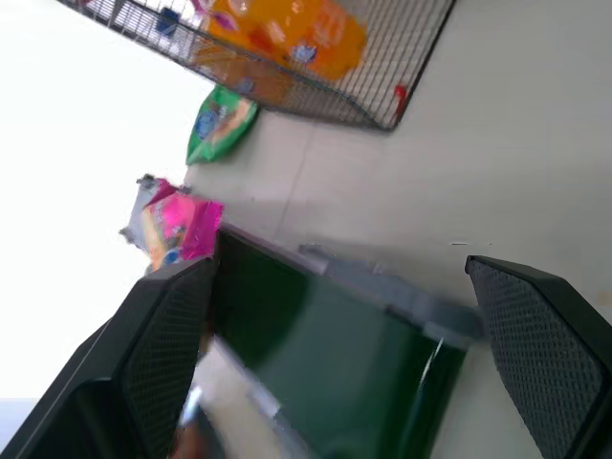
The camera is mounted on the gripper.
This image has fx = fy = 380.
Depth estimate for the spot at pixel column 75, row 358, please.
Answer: 6.1 cm
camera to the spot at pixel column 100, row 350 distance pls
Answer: 6.0 cm
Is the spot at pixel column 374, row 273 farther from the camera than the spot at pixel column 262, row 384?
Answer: no
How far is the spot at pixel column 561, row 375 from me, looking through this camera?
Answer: 6.5 cm
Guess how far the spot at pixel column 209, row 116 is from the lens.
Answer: 61.5 cm
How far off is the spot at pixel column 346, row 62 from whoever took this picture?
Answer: 36.3 cm
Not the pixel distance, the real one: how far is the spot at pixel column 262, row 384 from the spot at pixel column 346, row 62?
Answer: 29.7 cm
